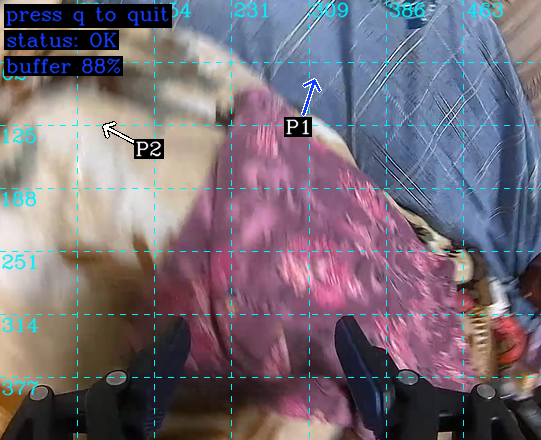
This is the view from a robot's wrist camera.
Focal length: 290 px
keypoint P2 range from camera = 14 cm
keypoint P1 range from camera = 36 cm
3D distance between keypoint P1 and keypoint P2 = 30 cm
